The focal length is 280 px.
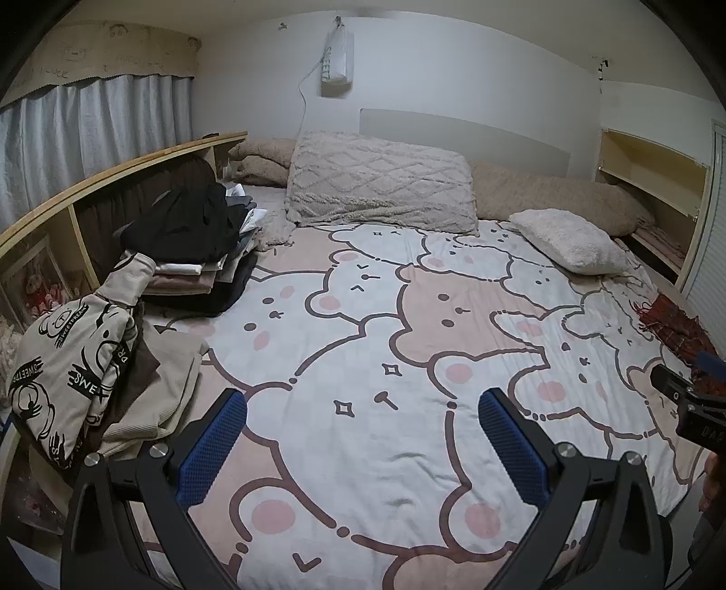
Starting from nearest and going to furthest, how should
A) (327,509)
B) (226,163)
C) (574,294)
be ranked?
(327,509) < (574,294) < (226,163)

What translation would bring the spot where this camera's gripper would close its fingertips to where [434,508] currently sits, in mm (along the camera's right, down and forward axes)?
(84, 187, 117)

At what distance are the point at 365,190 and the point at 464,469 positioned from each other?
85.9 centimetres

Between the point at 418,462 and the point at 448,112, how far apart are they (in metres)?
1.38

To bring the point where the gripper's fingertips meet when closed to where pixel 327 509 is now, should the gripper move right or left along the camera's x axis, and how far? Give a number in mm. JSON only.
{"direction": "left", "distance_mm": 35}

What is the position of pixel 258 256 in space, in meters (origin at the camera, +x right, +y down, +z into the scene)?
(-0.276, -0.149, 0.712)

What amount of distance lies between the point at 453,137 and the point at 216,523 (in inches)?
59.13

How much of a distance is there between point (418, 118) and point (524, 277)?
0.91m

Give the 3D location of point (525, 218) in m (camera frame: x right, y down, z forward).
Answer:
(0.593, -0.332, 0.836)

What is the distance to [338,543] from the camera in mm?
214

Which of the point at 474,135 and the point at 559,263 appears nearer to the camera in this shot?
the point at 559,263

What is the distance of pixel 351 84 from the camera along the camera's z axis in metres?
0.97

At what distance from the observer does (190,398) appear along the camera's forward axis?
316mm

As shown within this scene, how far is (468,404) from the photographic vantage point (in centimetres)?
36.7

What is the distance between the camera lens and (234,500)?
23.8cm

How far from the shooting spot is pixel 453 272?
67.5cm

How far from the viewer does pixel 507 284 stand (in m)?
0.64

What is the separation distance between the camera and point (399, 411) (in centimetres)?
36.3

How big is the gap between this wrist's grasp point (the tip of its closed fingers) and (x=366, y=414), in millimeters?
250

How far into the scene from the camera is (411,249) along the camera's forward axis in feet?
2.51

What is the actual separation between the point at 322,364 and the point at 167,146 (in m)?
1.25

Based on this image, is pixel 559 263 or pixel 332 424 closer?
pixel 332 424

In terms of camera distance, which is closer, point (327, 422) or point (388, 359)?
point (327, 422)

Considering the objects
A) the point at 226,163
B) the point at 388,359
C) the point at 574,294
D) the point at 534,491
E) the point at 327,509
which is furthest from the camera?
the point at 226,163

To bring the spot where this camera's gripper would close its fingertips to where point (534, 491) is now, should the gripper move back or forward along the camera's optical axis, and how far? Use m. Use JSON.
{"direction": "back", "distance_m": 0.071}

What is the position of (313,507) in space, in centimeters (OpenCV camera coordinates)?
(-5.1, 21.4, 24.8)

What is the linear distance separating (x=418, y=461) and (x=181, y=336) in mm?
411
